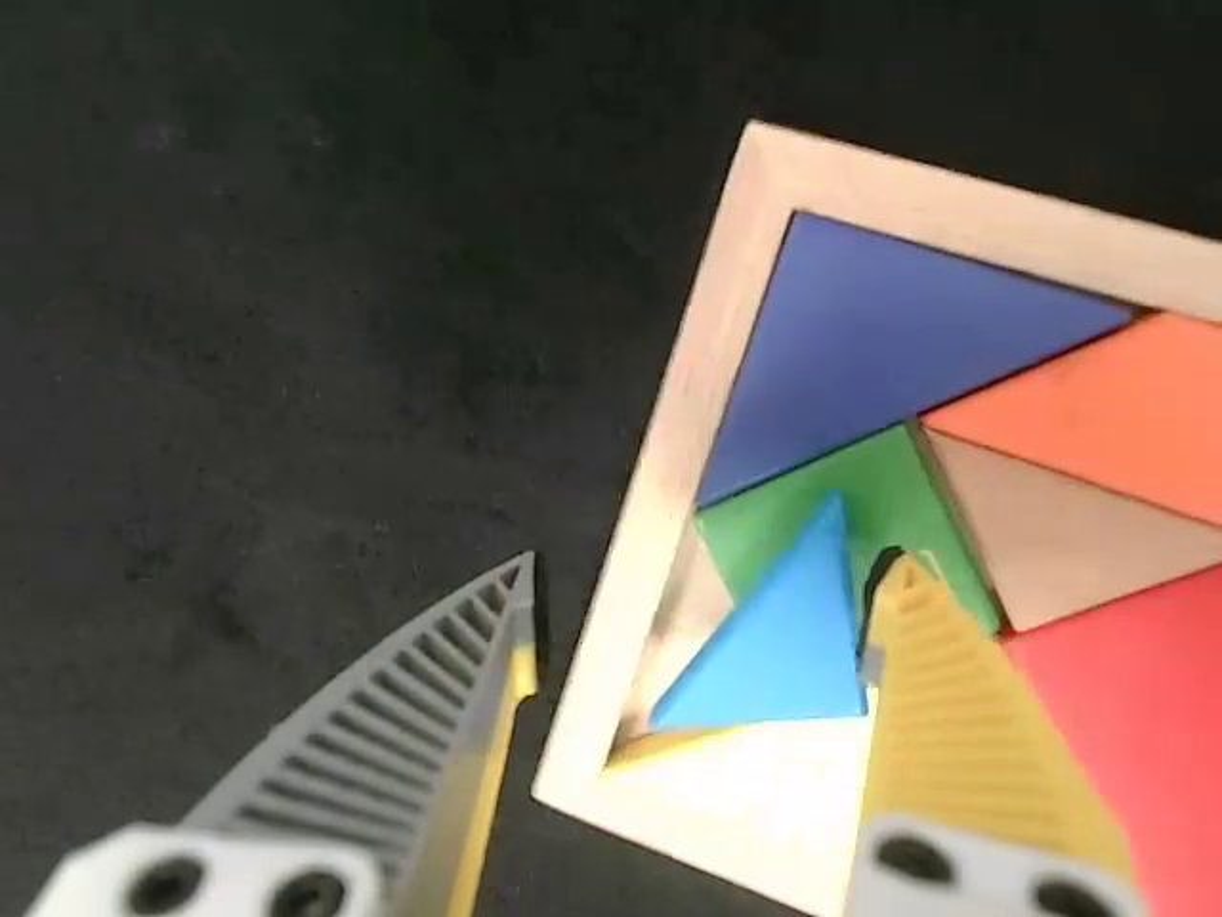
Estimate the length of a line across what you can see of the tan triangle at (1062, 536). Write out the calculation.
True size ≈ 2.3 cm
Opposite edges: (1032, 626), (1081, 481)
Size in the image = √((1081 − 1032)² + (626 − 481)²) = 153 px
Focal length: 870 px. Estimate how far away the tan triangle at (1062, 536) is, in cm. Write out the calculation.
Depth = focal length × true size ÷ size in the image = 870 × 2.3 ÷ 153 = 13.1 cm
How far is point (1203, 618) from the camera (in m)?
0.122
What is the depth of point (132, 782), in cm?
18.7
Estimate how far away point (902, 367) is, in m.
0.126
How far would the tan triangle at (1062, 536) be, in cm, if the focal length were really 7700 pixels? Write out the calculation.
Depth = focal length × true size ÷ size in the image = 7700 × 2.3 ÷ 153 = 115.8 cm
